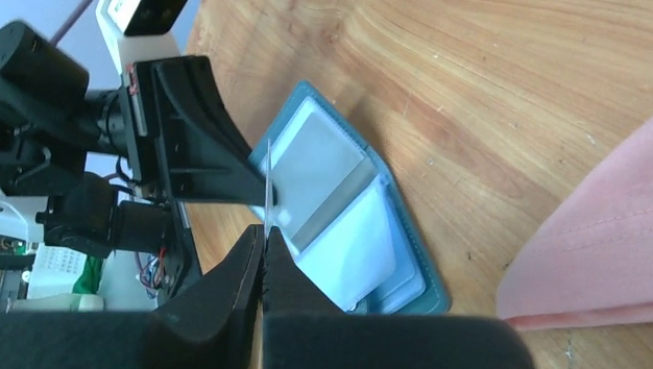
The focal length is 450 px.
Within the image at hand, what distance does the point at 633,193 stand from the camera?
14.8 centimetres

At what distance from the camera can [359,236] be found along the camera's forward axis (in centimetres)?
24.2

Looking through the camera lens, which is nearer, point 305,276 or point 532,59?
point 305,276

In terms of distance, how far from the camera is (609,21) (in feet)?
0.564

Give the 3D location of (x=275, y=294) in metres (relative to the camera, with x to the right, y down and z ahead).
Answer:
(-0.010, 0.021, 0.087)

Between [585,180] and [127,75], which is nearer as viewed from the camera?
[585,180]

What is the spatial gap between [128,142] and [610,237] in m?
0.278

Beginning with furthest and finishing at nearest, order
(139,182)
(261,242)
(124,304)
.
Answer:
(124,304) → (139,182) → (261,242)

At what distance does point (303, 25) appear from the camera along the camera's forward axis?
370 mm

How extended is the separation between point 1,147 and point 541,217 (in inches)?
15.75

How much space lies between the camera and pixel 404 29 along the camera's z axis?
10.42 inches

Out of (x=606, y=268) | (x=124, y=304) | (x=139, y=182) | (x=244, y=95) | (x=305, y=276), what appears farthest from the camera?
(x=124, y=304)

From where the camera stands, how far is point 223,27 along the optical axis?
54.5cm

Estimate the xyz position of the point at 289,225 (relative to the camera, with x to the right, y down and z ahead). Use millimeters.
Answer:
(-25, 27, 295)

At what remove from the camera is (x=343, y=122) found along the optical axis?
266 millimetres

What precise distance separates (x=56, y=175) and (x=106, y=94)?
3.65 inches

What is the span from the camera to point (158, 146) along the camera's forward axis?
30.1 cm

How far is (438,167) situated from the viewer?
0.742ft

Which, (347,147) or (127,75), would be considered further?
(127,75)

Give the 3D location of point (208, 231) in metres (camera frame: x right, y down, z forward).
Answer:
(-0.126, 0.050, 0.466)

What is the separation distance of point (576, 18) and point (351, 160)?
12.5 cm

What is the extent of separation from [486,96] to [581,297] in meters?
0.096

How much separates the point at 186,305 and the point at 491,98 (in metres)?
0.173
